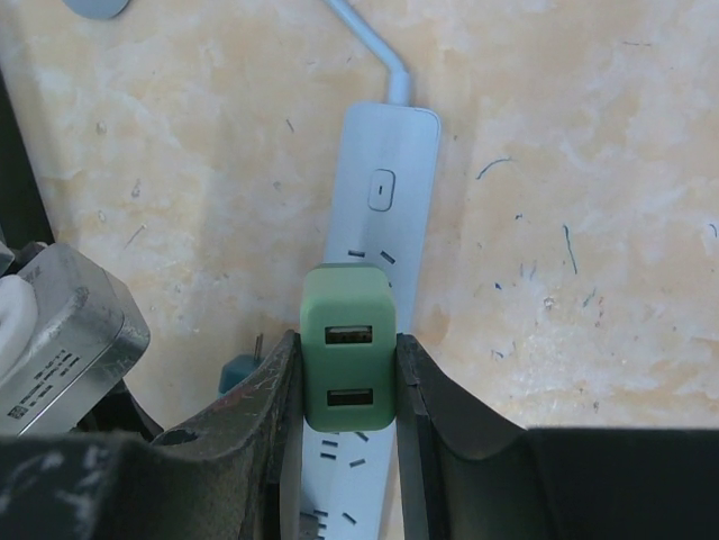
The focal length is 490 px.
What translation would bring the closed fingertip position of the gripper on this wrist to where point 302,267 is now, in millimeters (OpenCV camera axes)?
(-29, -23, 105)

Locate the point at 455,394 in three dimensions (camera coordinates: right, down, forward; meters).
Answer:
(0.019, 0.024, 0.093)

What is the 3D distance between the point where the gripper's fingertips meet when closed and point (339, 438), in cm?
9.8

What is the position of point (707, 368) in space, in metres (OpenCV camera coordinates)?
(0.168, 0.047, 0.228)

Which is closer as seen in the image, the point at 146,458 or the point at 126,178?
the point at 146,458

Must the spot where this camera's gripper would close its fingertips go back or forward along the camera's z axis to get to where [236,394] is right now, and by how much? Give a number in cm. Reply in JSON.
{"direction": "back", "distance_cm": 5.5}

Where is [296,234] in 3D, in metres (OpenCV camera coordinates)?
(-0.033, -0.018, 0.253)

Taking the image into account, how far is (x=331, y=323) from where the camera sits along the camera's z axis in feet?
0.421

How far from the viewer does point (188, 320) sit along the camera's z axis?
265 mm

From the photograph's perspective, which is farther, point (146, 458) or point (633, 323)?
point (633, 323)

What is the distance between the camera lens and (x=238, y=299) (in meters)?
0.260

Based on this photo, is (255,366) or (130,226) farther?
(130,226)

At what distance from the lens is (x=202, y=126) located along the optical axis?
0.256 meters

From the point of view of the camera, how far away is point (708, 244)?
224 mm

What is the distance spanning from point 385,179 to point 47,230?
193 mm

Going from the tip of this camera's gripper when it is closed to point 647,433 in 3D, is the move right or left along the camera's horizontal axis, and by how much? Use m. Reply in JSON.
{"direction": "right", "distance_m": 0.021}

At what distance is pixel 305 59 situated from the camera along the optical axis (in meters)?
0.246

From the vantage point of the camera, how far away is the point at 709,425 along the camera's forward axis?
22.9 centimetres

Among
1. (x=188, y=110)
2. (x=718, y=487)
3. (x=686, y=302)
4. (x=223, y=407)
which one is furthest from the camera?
(x=188, y=110)

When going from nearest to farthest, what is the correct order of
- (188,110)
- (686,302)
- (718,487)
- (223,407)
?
(718,487)
(223,407)
(686,302)
(188,110)

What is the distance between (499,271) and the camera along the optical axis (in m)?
0.239

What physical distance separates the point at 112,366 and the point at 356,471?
0.466ft

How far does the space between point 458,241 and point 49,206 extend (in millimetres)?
224

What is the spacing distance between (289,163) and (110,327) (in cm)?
15.2

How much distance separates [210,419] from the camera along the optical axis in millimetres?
82

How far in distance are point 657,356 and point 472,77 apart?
16.3 centimetres

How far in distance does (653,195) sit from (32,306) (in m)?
0.247
